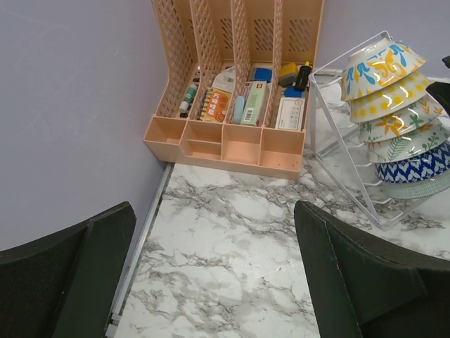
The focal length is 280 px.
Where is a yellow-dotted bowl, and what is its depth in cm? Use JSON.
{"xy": [394, 98], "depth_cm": 37.3}
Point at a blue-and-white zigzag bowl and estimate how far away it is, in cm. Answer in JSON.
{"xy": [430, 163], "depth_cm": 39.5}
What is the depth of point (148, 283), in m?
0.537
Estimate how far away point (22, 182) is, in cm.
33.3
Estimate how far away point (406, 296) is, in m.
0.056
